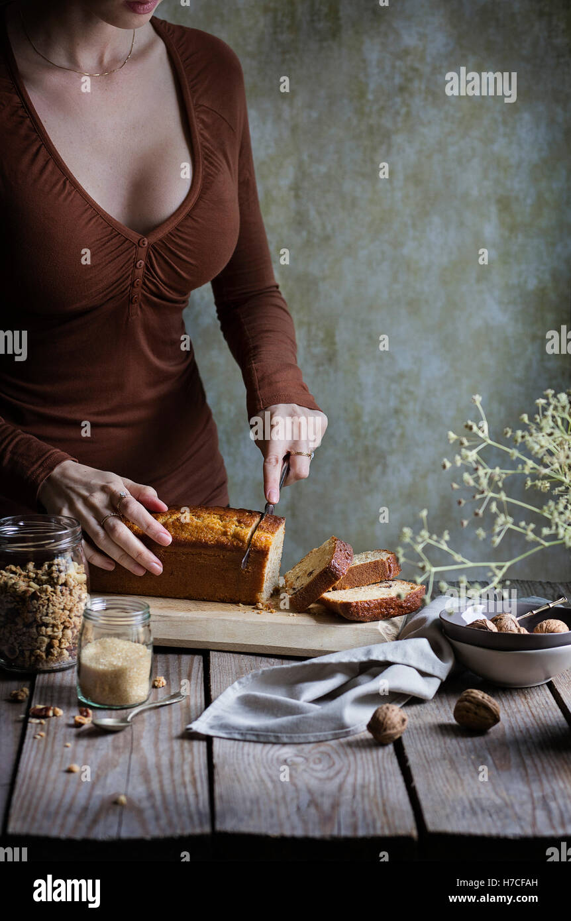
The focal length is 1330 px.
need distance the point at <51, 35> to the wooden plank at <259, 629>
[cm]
Estimated: 69.5cm.

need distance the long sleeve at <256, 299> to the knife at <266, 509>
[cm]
Estimated: 34.4cm.

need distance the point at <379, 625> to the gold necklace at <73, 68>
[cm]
Estimated: 70.7cm.

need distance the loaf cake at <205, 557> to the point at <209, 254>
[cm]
Estimated: 37.0cm.

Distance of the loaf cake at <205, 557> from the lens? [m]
Looks like 1.422m.

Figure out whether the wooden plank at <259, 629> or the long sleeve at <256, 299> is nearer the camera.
The wooden plank sits closer.

